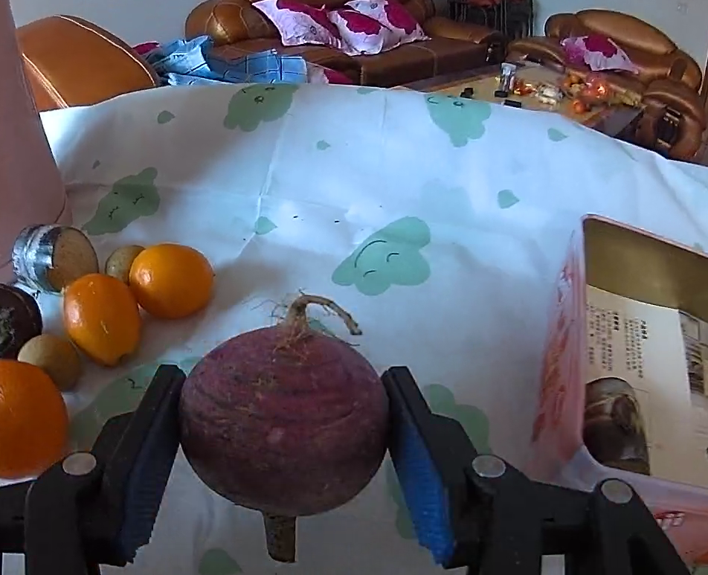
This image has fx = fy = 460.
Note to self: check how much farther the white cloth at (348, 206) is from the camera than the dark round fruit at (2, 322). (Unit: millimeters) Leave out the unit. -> 112
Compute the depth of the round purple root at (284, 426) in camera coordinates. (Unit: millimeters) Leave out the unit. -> 88
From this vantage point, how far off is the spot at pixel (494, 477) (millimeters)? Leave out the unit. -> 76
